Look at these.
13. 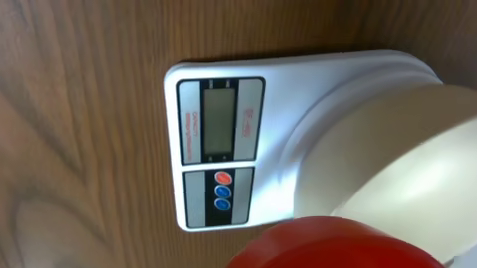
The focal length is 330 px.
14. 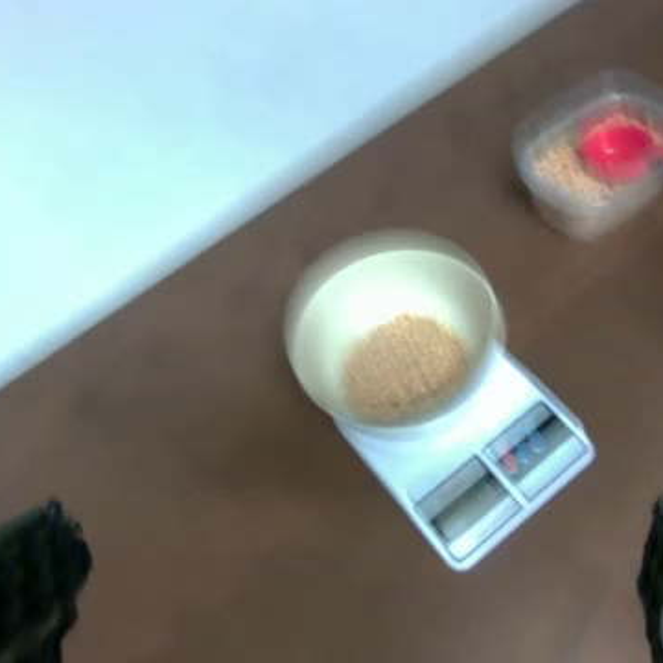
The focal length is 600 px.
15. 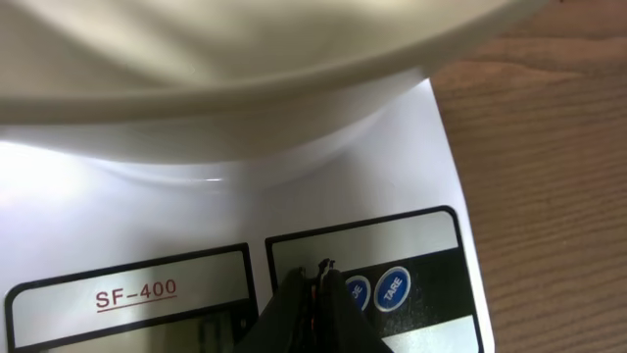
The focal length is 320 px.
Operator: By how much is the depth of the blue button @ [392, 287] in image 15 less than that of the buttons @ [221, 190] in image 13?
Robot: 6.2 inches
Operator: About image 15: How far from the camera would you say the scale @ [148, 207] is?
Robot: 3.9 inches
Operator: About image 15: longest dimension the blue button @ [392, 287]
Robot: 0.6 inches
